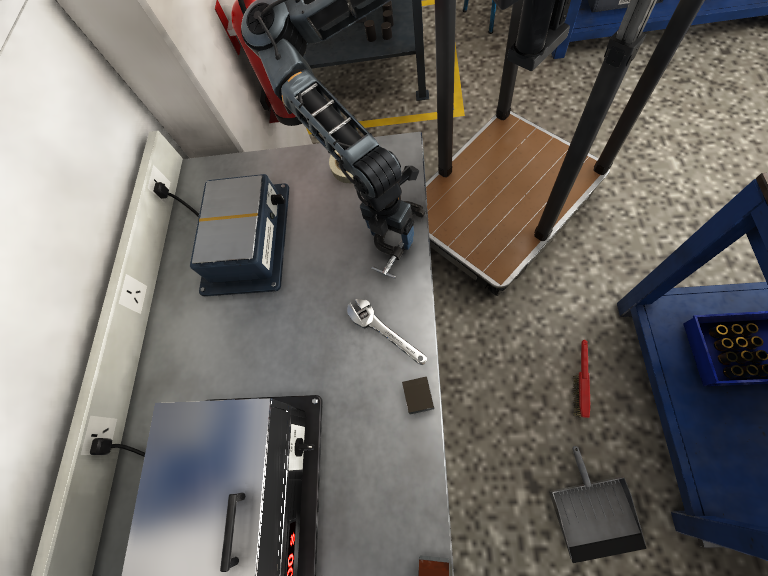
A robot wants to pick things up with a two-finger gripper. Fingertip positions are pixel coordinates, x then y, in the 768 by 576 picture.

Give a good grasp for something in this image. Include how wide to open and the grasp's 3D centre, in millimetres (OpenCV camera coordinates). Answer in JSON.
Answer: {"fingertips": [[401, 400], [435, 392]], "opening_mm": 70, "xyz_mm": [68, 214, 800]}

